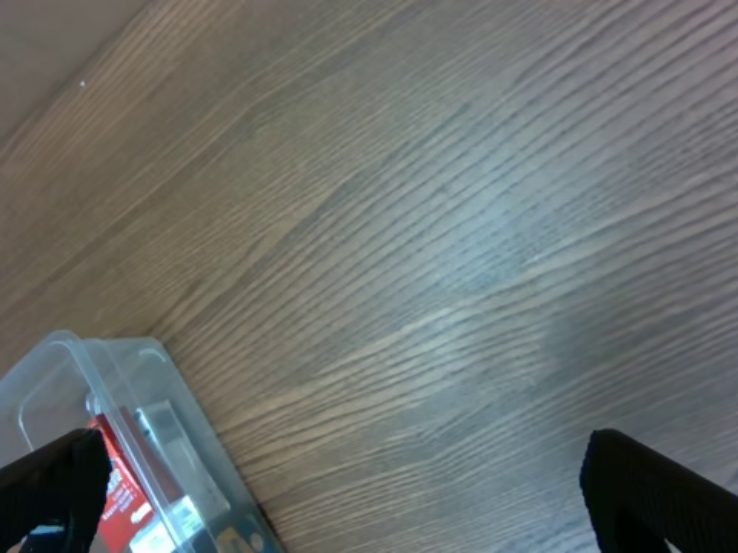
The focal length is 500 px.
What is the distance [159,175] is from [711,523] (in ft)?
1.530

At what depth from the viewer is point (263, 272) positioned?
413mm

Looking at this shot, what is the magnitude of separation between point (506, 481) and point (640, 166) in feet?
0.752

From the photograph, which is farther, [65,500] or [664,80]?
[664,80]

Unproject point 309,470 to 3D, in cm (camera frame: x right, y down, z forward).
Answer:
(-4.8, 15.7, 39.9)

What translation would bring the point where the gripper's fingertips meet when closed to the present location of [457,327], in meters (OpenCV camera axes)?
(0.069, 0.003, 0.270)

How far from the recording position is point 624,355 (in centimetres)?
33.2

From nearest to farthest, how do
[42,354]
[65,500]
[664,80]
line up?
[65,500], [664,80], [42,354]

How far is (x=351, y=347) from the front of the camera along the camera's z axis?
0.389 metres

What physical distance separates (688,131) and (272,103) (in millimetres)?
299

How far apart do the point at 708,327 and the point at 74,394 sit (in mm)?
519

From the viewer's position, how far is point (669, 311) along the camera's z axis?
32.4 centimetres

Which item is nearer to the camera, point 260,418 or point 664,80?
point 664,80

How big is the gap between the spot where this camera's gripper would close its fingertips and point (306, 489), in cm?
33.7

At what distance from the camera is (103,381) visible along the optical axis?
353 millimetres

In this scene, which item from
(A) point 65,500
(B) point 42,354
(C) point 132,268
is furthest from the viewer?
(C) point 132,268

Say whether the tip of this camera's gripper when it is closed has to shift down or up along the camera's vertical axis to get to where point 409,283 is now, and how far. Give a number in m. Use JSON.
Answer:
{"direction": "up", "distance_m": 0.029}

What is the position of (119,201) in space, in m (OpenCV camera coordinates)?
(-0.239, -0.071, 0.462)

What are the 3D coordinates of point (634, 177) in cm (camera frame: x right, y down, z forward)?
(17.1, -6.4, 33.1)

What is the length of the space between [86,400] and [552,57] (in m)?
0.496

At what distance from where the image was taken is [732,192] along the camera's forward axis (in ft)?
1.033

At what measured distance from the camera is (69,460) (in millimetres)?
81

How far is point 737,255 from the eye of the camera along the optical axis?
0.314 meters

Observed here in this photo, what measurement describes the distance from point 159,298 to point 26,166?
223 mm

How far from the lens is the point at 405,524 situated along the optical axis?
375 millimetres

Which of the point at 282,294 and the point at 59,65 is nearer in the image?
the point at 282,294

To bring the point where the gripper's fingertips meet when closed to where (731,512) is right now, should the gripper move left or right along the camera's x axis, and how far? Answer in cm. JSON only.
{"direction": "right", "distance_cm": 5.1}
